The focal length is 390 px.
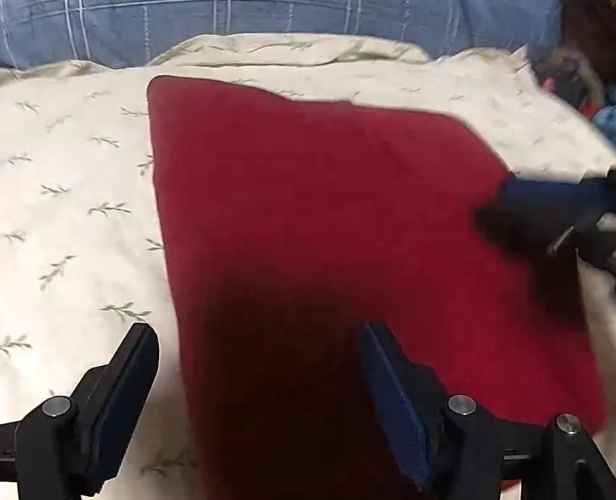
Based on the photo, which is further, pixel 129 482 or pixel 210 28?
pixel 210 28

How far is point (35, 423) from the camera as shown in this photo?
60 mm

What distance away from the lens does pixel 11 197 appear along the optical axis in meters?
0.17

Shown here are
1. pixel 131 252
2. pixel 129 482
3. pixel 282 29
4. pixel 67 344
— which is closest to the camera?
pixel 129 482

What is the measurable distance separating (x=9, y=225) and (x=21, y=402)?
0.10 meters

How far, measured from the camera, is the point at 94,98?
0.24 metres

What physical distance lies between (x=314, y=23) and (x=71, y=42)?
232mm

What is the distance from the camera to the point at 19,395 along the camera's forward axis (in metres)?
0.12

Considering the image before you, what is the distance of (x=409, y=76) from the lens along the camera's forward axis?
33.8cm

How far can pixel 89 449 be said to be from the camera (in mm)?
58

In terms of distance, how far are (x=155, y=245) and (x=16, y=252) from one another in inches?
2.98

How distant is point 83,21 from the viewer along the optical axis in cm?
25.5

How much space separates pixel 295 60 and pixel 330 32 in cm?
6.3

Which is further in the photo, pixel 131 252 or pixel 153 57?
pixel 153 57

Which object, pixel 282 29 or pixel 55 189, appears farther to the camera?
pixel 282 29

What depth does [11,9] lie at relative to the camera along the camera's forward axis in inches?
8.46

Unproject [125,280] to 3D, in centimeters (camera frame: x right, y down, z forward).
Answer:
(-8.0, 1.4, 15.8)

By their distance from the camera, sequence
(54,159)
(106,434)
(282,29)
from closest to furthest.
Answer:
1. (106,434)
2. (54,159)
3. (282,29)

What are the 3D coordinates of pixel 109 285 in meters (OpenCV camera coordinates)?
(-0.086, 0.017, 0.156)

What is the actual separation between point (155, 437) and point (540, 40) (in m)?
0.63

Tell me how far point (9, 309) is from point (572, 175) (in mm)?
417

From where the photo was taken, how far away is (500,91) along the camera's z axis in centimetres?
35.6

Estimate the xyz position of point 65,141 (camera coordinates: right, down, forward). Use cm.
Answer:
(-15.3, -6.9, 20.7)
